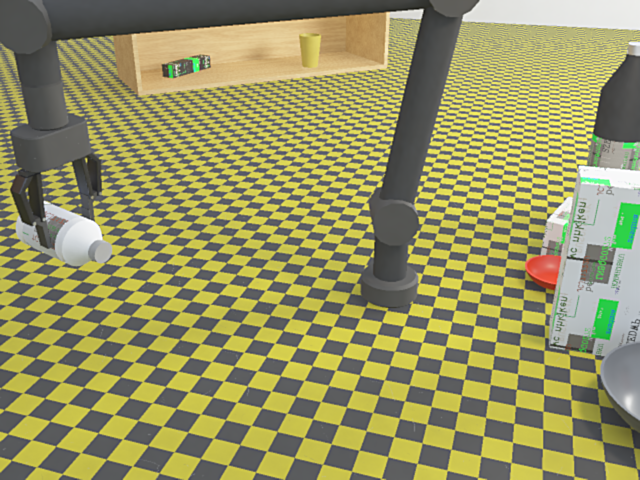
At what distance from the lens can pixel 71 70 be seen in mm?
2331

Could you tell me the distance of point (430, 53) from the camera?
2.630ft

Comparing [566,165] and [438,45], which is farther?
[566,165]

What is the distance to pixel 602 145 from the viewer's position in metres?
1.15

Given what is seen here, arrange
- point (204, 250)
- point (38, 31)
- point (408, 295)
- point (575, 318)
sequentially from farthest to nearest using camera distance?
point (204, 250), point (408, 295), point (575, 318), point (38, 31)

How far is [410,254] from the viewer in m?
1.09

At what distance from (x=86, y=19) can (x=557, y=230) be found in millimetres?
735

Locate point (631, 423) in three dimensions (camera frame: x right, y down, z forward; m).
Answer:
(0.322, 0.189, 0.686)

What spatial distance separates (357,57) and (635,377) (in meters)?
1.93

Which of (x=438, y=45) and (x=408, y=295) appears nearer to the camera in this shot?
(x=438, y=45)

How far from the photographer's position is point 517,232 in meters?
1.17

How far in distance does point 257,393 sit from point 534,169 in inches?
36.72

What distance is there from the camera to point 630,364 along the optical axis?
2.577 ft

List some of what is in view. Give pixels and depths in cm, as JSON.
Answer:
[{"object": "bottle", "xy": [68, 237], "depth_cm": 88.9}]

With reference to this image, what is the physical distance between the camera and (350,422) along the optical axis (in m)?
0.73

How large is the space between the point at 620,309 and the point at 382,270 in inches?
12.15

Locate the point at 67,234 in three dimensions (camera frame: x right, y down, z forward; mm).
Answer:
(-338, -7, 890)

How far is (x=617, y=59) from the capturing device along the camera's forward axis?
8.379 feet
